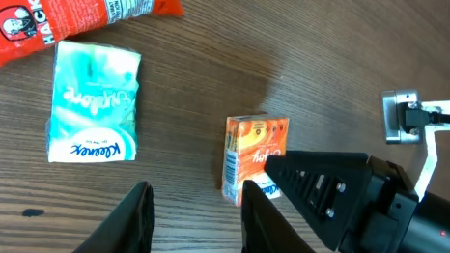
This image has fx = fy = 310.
If the green tissue pack near (94, 100) were slid straight up to the top edge of the photo, would it still be in the right half? Answer: No
Would packing the green tissue pack near (94, 100) away shrink the tally of items right of the gripper in the camera's view? Answer: No
